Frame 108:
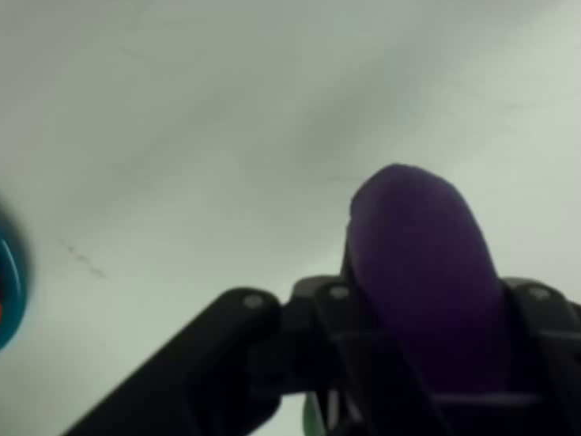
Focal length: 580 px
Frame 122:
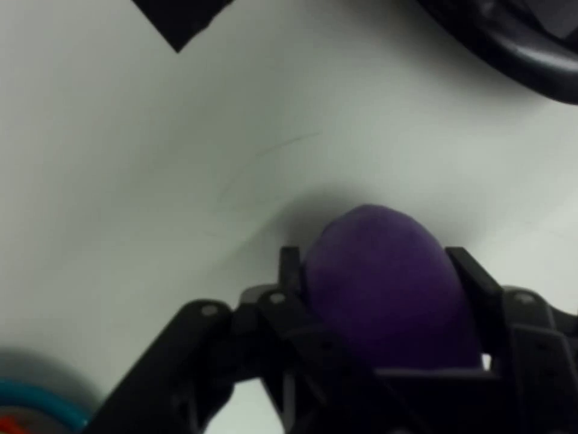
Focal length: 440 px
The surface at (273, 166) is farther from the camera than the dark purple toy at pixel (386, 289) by 4 centimeters.
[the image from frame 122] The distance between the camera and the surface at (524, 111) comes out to 17 centimeters.
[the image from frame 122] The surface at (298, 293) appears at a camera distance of 13 centimeters.
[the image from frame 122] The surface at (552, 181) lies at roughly 17 centimeters from the camera.
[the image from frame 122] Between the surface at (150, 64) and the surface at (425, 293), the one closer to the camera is the surface at (425, 293).
